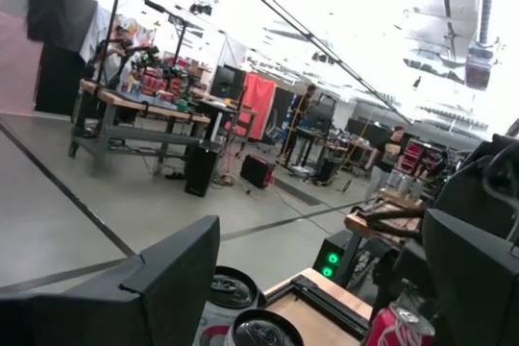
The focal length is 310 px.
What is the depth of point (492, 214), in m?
0.274
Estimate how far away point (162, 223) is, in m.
2.721
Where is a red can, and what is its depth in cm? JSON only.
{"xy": [400, 328], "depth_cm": 34.2}
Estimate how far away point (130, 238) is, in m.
2.323
